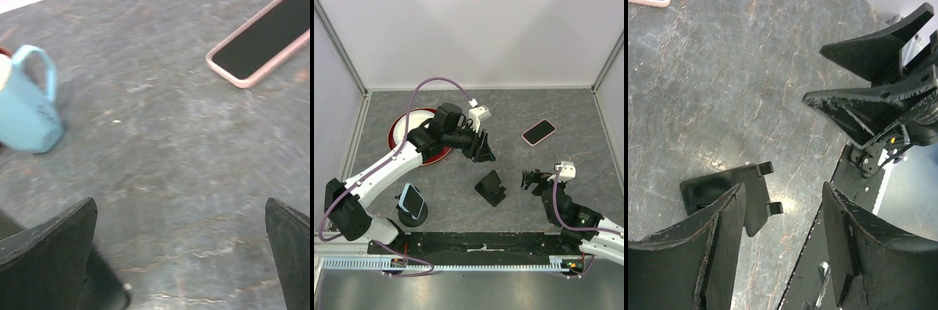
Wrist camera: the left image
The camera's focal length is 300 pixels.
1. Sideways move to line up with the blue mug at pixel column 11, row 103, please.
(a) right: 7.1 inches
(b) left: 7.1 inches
(b)
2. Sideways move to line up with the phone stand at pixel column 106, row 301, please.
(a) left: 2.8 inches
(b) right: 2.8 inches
(a)
